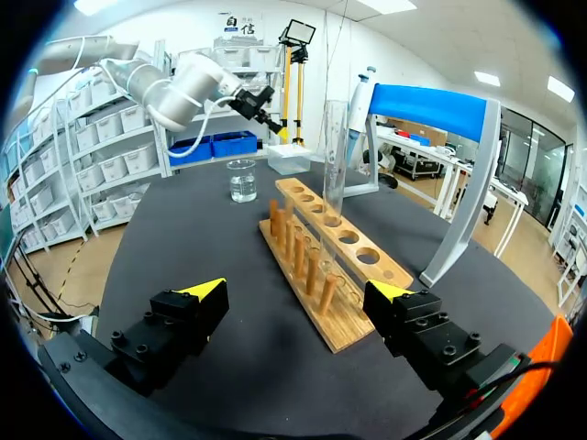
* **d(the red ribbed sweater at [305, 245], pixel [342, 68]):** No red ribbed sweater in this image.
* **rack (x, y):** [345, 313]
